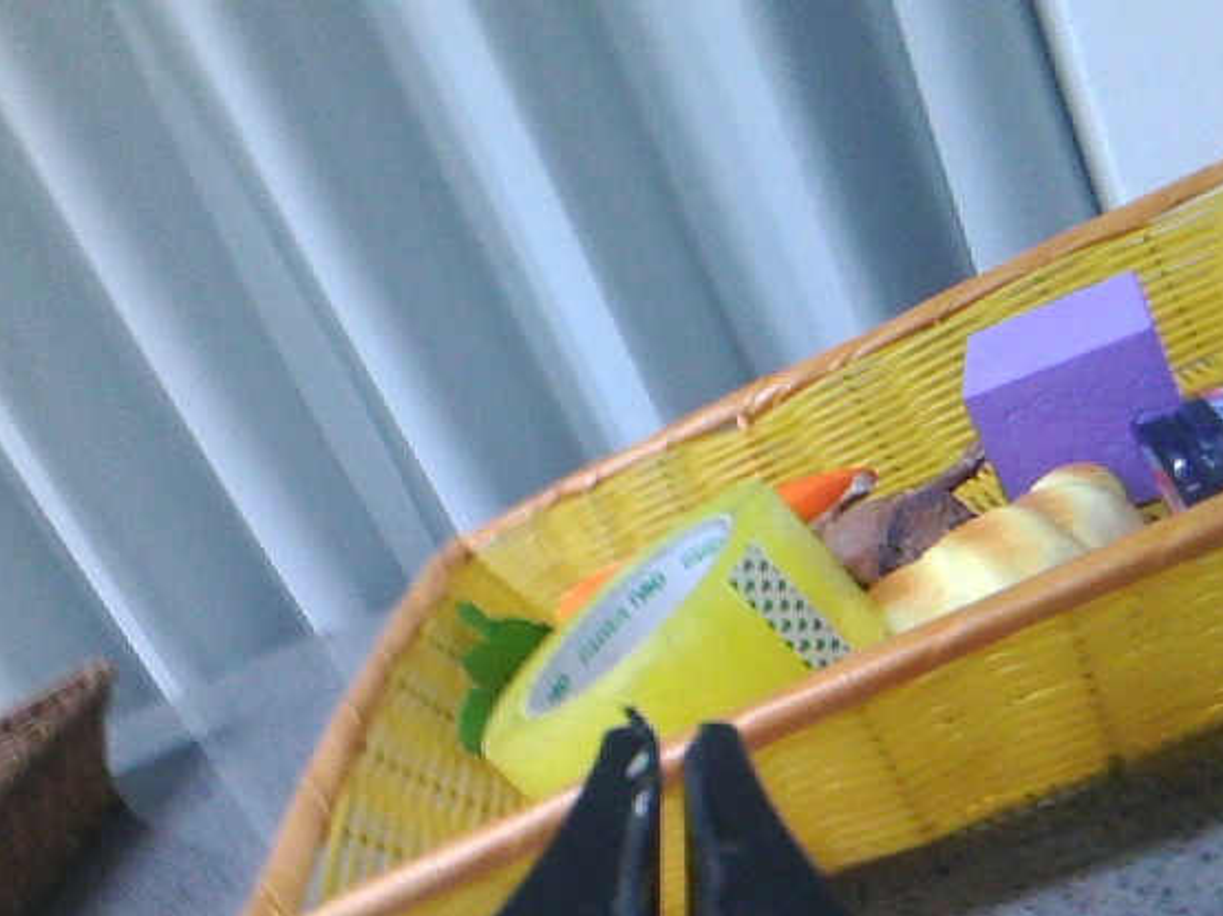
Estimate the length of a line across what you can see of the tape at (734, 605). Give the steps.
Real size ≈ 11.0 cm
Edges: (491, 720), (828, 551)
Size in the image = √((828 − 491)² + (720 − 551)²) = 377 px
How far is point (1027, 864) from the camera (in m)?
0.249
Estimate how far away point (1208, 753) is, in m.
0.254
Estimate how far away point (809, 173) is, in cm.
62.8
